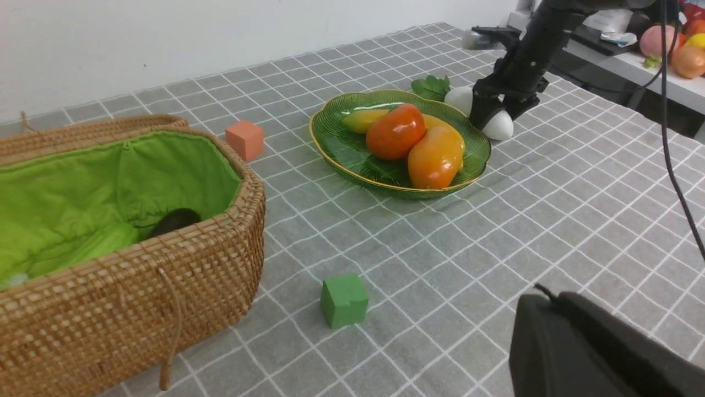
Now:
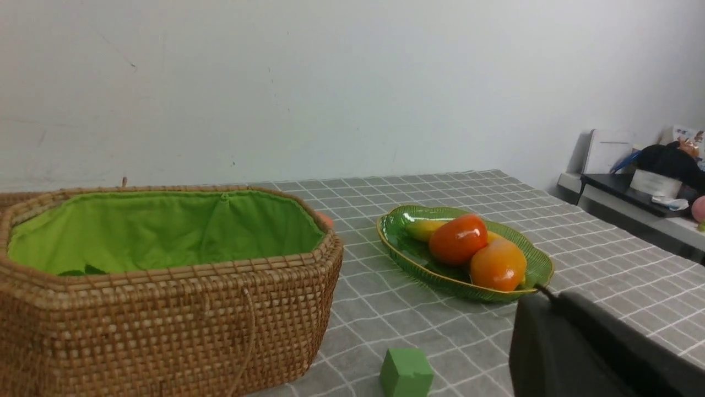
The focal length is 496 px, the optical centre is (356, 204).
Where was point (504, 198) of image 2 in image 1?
[448, 59]
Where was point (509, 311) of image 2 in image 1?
[447, 204]
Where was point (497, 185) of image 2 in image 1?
[442, 43]
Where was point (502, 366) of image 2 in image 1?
[438, 267]
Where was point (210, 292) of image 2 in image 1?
[122, 281]
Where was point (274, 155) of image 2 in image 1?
[190, 49]
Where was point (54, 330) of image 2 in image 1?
out of view
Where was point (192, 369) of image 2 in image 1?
[128, 344]
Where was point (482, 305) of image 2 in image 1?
[421, 201]
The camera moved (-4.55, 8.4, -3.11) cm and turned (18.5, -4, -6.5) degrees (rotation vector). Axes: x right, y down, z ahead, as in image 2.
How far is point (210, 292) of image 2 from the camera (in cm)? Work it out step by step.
Same point in image 1: (122, 281)
Lens distortion: small
Corrected for the turn = (122, 281) rotated by (-18.5, 4, 6.5) degrees = (125, 426)
Disparity in y = 426 − 292 = 134 px
Pixels from centre = 426 − 204 = 222 px
Depth = (focal length × move down − pixels from centre × move ahead) ÷ disparity = (496 × 8.4 − 222 × (-3.11)) ÷ 134 = (4166.4 − (-690.42)) ÷ 134 = 4856.82 ÷ 134 = 36.2 cm
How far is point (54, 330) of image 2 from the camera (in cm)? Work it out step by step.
Same point in image 1: out of view, so can't triangulate
Estimated depth ≈ 31.6 cm
